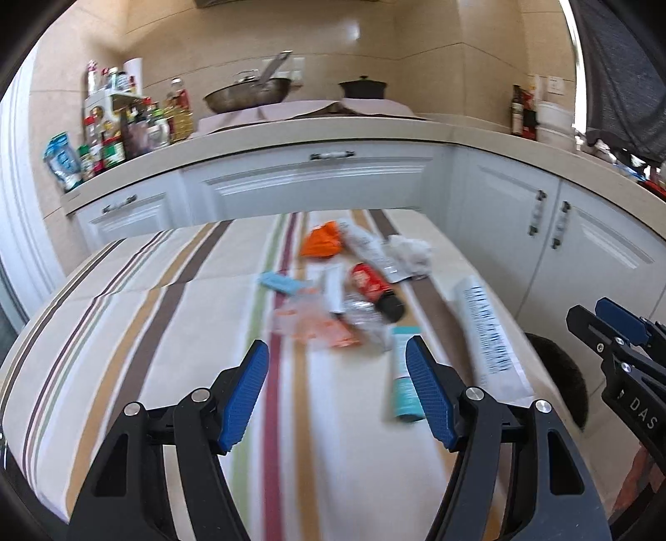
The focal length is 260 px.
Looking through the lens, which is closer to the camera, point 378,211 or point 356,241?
point 356,241

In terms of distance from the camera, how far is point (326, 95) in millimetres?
947

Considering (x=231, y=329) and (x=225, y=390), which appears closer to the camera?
(x=225, y=390)

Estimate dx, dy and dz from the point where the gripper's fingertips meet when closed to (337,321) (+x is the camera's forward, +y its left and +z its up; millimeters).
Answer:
(66, -1, 2)

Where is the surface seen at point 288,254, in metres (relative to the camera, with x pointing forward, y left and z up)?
(0.328, 0.063, 0.032)

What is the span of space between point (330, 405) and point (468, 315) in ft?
0.439

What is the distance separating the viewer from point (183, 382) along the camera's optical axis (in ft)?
0.548

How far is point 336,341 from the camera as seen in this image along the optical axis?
0.634ft

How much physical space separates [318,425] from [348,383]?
1.55 inches

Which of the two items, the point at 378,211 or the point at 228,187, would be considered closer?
the point at 378,211

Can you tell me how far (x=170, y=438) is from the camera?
59 mm

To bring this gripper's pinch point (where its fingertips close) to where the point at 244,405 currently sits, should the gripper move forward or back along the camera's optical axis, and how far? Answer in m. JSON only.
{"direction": "back", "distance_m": 0.048}

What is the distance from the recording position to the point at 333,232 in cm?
30.8

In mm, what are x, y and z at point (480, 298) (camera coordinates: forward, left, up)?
(197, -125, -16)

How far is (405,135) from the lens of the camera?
615mm

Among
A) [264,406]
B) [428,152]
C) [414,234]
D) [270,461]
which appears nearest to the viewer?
[270,461]

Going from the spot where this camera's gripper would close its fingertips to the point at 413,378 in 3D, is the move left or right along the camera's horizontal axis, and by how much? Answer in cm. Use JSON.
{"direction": "right", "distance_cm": 3.4}

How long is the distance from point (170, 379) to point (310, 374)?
0.395 ft

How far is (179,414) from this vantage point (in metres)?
0.061

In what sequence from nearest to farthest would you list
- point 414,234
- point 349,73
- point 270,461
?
point 270,461, point 414,234, point 349,73

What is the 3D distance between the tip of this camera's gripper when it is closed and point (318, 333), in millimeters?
61

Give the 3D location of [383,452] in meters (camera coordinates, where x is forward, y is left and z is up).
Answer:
(0.126, -0.028, -0.104)

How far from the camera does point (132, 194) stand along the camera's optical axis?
47.7cm

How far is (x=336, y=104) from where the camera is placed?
1.901 ft

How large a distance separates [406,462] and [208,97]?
38.29 inches

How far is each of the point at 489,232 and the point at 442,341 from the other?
24.17 inches

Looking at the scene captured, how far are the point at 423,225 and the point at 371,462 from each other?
36.1 cm
